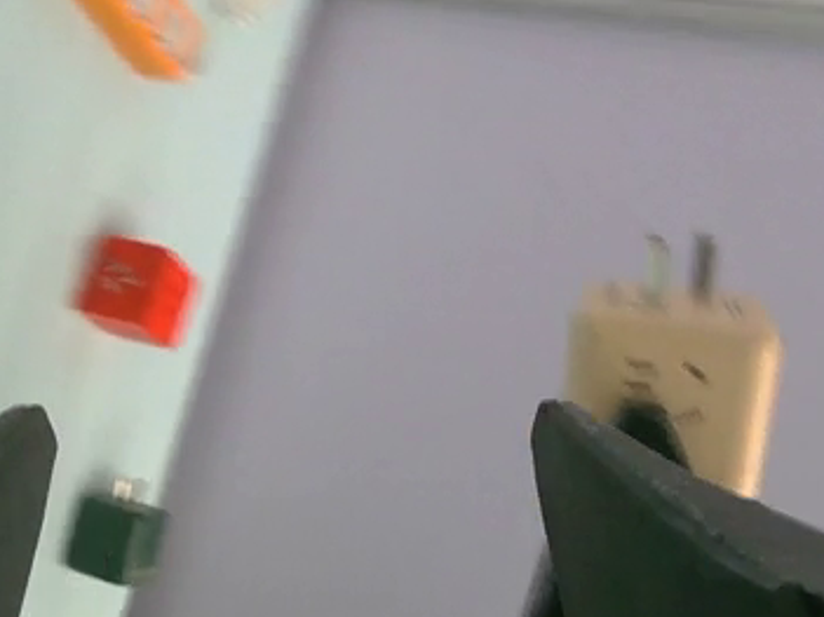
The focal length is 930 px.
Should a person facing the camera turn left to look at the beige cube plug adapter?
yes

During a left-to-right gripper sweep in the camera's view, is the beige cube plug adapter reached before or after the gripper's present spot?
after

